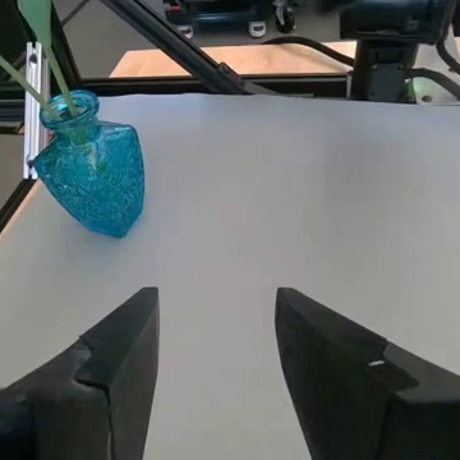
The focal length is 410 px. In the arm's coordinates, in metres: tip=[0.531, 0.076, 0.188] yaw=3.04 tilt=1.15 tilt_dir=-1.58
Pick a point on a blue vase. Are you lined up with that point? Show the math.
Blue vase: pixel (91, 179)
Spot straight below the gripper: below the picture
Error right in the picture ≈ -0.103 m
Error up in the picture ≈ 0.194 m
Picture right, in the arm's axes = (cos(yaw), sin(yaw)) = (cos(3.04), sin(3.04)) = (-0.995, 0.101)
Picture up, in the arm's axes = (-sin(yaw), cos(yaw)) = (-0.101, -0.995)
Move = error right × picture right + error up × picture up = -0.103 × (-0.995, 0.101) + 0.194 × (-0.101, -0.995) = (0.083, -0.203) m
Target = tip + move = (0.531, 0.076) + (0.083, -0.203) = (0.614, -0.127) m
Distance to move = √(0.083² + (-0.203)²) = 0.219 m
Lined up (within 0.02 m)? 0.219 ≥ 0.02, so no
